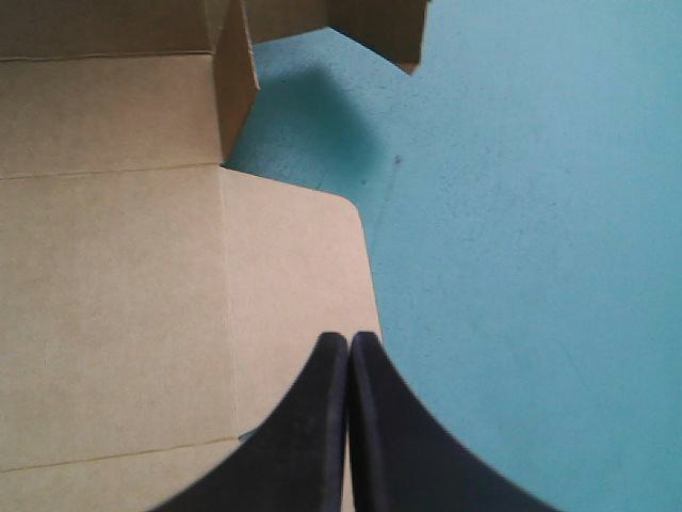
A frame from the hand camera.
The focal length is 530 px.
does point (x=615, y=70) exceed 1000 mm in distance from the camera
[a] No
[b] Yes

a

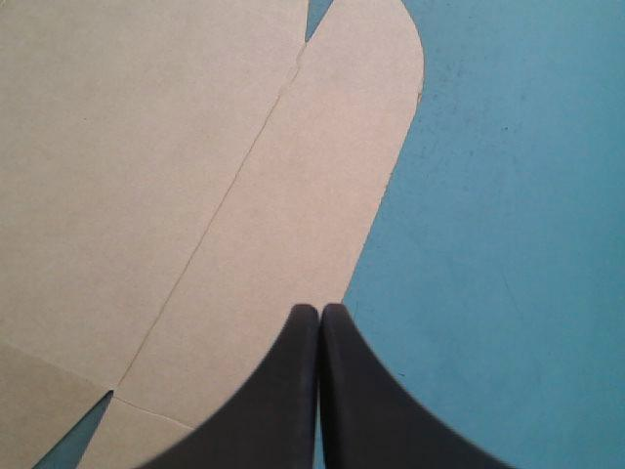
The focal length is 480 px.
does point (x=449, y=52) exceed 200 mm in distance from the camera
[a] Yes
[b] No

a

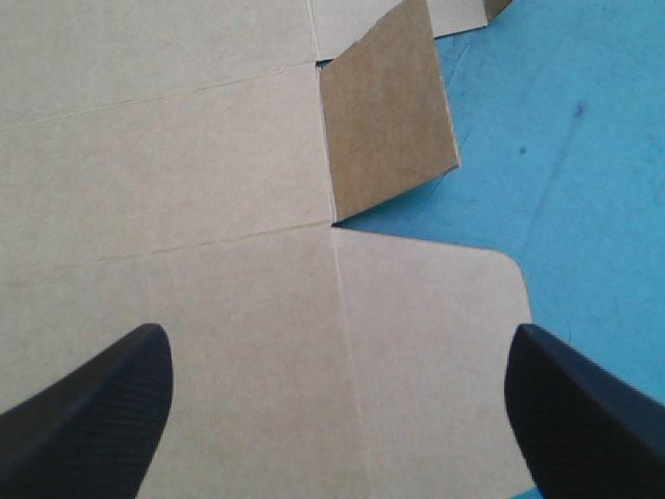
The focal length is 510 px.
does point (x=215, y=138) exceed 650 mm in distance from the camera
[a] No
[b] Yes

a

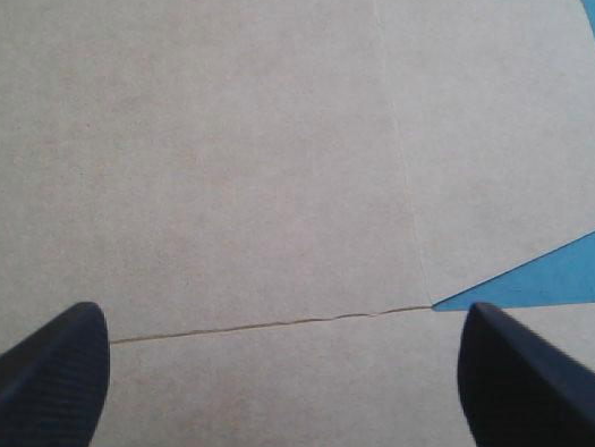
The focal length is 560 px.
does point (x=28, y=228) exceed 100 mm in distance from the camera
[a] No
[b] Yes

b

